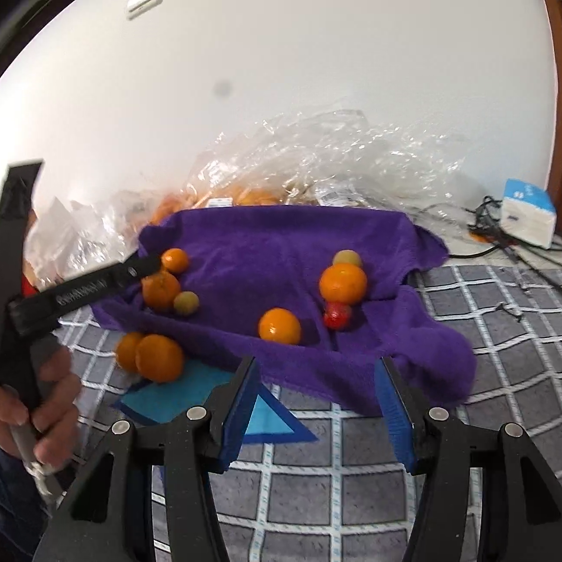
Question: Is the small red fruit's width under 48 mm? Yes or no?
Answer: Yes

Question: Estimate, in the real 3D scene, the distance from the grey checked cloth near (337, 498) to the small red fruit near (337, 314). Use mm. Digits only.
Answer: 128

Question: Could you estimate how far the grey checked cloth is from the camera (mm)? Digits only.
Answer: 118

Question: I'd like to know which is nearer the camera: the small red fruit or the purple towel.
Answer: small red fruit

